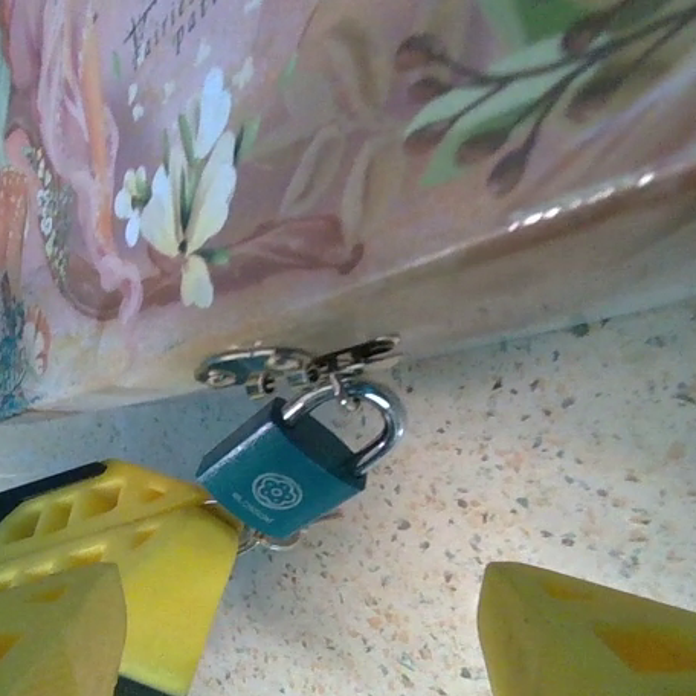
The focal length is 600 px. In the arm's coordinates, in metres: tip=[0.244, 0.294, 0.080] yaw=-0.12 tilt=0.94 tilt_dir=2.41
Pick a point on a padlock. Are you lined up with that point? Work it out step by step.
Padlock: at (278, 481)
Spot straight below the gripper: (524, 522)
Error right in the picture ≈ -0.020 m
Error up in the picture ≈ 0.014 m
Picture right, in the arm's axes = (cos(yaw), sin(yaw)) = (cos(-0.12), sin(-0.12)) = (0.993, -0.120)
Picture up, in the arm's axes = (-sin(yaw), cos(yaw)) = (0.120, 0.993)
Move = error right * picture right + error up * picture up = -0.020 * (0.993, -0.120) + 0.014 * (0.120, 0.993) = (-0.018, 0.016) m
Goal = tip + move = (0.244, 0.294) + (-0.018, 0.016) = (0.226, 0.310) m
Distance to move = sqrt((-0.018)^2 + 0.016^2) = 0.024 m
Lined up (within 0.02 m)? 0.024 >= 0.02, so no
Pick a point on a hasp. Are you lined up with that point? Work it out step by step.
Hasp: at (290, 365)
Spot straight below the gripper: (524, 522)
Error right in the picture ≈ -0.004 m
Error up in the picture ≈ 0.036 m
Picture right, in the arm's axes = (cos(yaw), sin(yaw)) = (cos(-0.12), sin(-0.12)) = (0.993, -0.120)
Picture up, in the arm's axes = (-sin(yaw), cos(yaw)) = (0.120, 0.993)
Move = error right * picture right + error up * picture up = -0.004 * (0.993, -0.120) + 0.036 * (0.120, 0.993) = (0.000, 0.036) m
Goal = tip + move = (0.244, 0.294) + (0.000, 0.036) = (0.244, 0.330) m
Distance to move = sqrt(0.000^2 + 0.036^2) = 0.036 m
Lined up (within 0.02 m)? 0.036 >= 0.02, so no
